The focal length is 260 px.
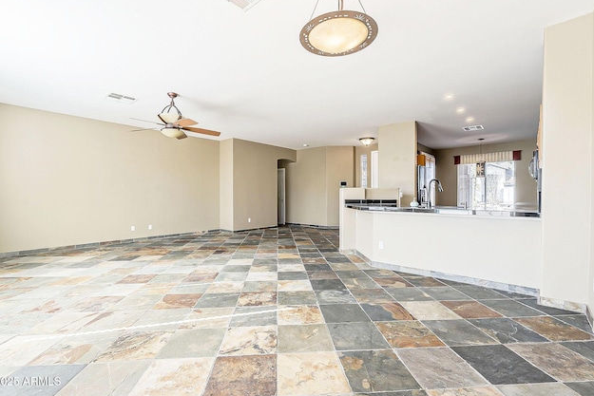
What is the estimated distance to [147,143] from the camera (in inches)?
276

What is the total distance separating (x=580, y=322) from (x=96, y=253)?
7.47 m

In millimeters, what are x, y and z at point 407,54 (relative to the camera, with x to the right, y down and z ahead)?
(1389, -1810, 3315)

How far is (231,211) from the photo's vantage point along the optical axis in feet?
27.2

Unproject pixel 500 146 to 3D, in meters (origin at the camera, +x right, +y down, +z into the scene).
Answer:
(6.81, -1.72, 8.82)

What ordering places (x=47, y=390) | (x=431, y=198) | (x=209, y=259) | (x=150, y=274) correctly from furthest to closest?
(x=431, y=198) > (x=209, y=259) > (x=150, y=274) > (x=47, y=390)

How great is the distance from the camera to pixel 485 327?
2399mm

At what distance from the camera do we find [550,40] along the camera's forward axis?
2.81 metres

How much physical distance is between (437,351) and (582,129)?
2.66 meters

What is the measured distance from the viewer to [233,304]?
291 centimetres

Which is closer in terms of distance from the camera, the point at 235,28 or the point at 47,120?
the point at 235,28

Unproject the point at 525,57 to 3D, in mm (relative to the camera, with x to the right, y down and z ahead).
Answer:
(2936, -1811, 3389)

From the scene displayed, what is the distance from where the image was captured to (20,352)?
2031mm

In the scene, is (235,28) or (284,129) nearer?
(235,28)

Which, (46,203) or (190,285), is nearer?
(190,285)

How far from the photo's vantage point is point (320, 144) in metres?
9.21

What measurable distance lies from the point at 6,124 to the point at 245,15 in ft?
18.9

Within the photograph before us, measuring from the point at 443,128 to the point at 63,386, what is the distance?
813 cm

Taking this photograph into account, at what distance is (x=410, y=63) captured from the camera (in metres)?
3.52

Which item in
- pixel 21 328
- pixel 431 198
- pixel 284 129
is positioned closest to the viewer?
pixel 21 328

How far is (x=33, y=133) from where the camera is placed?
212 inches

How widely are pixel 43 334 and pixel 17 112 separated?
530cm

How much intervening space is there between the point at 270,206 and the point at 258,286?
19.6 feet
